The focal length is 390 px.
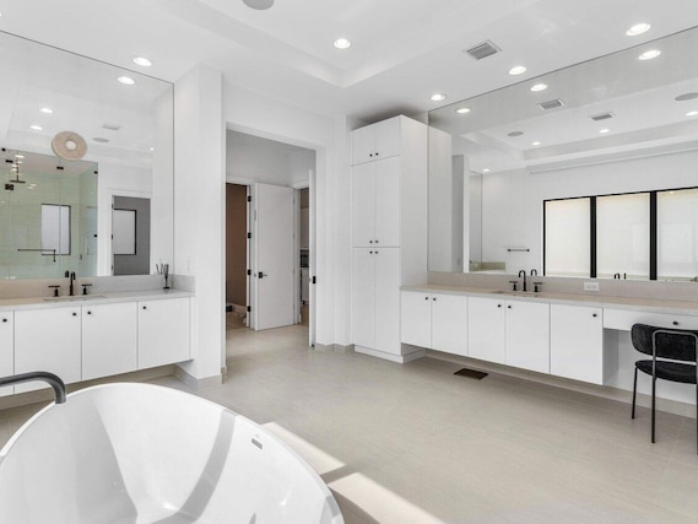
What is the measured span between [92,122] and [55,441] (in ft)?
9.65

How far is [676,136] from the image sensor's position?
125 inches

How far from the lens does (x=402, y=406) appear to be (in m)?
3.20

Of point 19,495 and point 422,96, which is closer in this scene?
point 19,495

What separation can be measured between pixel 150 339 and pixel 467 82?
12.7 ft

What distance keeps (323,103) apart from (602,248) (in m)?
3.24

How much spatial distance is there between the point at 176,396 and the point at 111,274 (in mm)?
2179

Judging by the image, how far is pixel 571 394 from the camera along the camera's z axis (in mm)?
3467

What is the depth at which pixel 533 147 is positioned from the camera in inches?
157

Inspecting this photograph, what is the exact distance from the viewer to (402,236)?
4.43 m

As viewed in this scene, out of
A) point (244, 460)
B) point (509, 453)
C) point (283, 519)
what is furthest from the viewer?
point (509, 453)

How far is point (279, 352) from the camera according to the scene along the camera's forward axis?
484cm

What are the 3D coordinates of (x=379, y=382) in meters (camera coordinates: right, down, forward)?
(0.30, 1.17, 3.79)

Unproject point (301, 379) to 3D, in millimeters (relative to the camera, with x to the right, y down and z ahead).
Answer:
(-471, 1160, 3834)

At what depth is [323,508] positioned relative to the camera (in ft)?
4.19

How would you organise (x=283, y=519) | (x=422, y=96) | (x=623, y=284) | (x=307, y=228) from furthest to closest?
(x=307, y=228) > (x=422, y=96) > (x=623, y=284) > (x=283, y=519)

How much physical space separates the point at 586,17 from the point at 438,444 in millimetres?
3198

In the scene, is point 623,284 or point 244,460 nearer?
point 244,460

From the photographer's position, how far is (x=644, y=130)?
3334 millimetres

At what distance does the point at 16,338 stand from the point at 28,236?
952 millimetres

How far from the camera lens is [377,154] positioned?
4.61 m

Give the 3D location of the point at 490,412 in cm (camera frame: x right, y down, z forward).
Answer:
(112, 119, 309)
